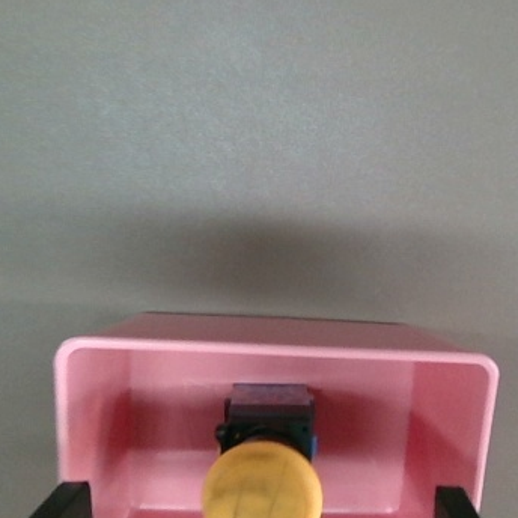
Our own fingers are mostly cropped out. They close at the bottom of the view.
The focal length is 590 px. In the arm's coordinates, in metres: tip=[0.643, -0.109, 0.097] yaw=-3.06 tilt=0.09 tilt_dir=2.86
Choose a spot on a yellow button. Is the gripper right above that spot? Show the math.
Yellow button: pixel (259, 500)
Going straight down, the gripper lands at: (266, 465)
Offset right in the image ≈ -0.003 m
Offset up in the image ≈ -0.010 m
Image right, in the arm's axes = (cos(yaw), sin(yaw)) = (cos(-3.06), sin(-3.06)) = (-0.997, -0.082)
Image up, in the arm's axes = (-sin(yaw), cos(yaw)) = (0.082, -0.997)
Move = offset right × image right + offset up × image up = -0.003 × (-0.997, -0.082) + (-0.010) × (0.082, -0.997) = (0.002, 0.010) m
New position = tip + move = (0.643, -0.109) + (0.002, 0.010) = (0.645, -0.099) m
Distance to move = √(0.002² + 0.010²) = 0.010 m
Lined up (within 0.02 m)? 0.010 < 0.02, so yes
